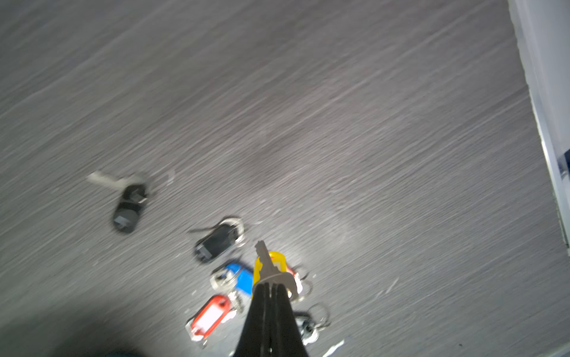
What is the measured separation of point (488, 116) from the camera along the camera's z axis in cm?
19.0

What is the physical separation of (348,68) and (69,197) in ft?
0.906

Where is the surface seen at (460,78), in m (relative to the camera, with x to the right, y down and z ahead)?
(0.170, -0.087, 0.183)

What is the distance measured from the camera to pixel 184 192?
188mm

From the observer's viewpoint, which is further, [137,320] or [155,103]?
[137,320]

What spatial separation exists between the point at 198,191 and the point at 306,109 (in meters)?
0.122

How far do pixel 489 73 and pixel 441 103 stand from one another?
4.9cm

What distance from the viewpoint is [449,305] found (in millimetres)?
225

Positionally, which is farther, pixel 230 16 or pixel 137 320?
pixel 137 320

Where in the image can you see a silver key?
(267, 262)

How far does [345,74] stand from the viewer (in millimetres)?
177

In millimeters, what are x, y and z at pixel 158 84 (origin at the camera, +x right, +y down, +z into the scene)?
(-101, -75, 171)

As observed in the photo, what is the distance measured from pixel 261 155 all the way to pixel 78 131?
161 millimetres

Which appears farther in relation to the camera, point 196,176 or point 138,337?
point 138,337

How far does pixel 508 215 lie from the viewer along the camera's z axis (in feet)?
0.684

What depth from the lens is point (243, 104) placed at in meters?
0.177

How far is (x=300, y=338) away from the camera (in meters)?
0.062

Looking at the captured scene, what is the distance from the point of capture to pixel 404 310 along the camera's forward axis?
0.731ft
